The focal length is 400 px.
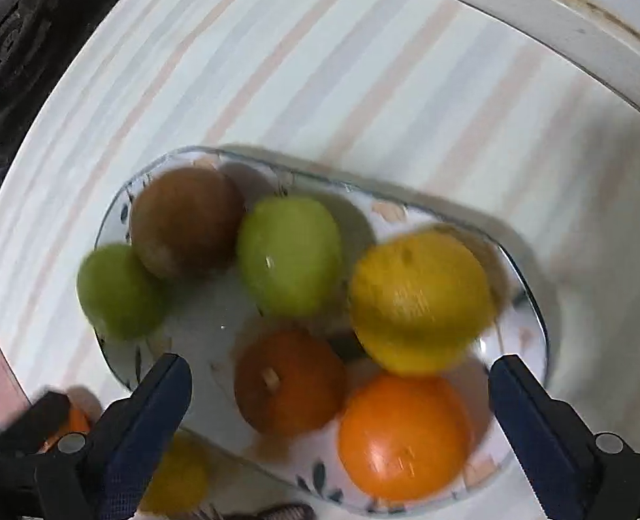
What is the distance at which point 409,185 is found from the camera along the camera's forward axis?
0.222 metres

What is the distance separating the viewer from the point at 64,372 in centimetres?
28.1

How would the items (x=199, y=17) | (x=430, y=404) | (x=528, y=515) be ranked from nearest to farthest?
(x=430, y=404) → (x=528, y=515) → (x=199, y=17)

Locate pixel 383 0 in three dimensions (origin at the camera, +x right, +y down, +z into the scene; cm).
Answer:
(4.3, -18.0, 23.6)

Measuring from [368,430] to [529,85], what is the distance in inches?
8.43

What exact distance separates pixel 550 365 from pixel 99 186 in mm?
339

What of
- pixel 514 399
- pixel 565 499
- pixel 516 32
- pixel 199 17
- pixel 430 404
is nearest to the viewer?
pixel 565 499

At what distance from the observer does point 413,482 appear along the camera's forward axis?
0.498ft

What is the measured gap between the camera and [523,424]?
86 mm

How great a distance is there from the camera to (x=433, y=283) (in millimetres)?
151

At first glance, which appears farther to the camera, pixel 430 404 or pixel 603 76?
pixel 603 76

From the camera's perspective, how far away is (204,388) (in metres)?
0.230

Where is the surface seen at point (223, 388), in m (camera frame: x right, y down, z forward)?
(-0.058, 0.077, 0.229)

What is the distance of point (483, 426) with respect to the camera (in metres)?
0.182

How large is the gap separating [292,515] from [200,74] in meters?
0.312

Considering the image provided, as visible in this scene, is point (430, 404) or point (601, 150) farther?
point (601, 150)

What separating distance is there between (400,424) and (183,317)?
15.1 centimetres

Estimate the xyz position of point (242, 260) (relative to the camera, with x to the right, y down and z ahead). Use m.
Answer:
(-0.036, 0.000, 0.185)

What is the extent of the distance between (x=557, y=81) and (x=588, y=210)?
8.4 centimetres

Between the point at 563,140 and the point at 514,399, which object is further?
the point at 563,140

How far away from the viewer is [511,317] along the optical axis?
18.0cm

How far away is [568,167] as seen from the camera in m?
0.197

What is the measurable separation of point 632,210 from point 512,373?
0.554 ft
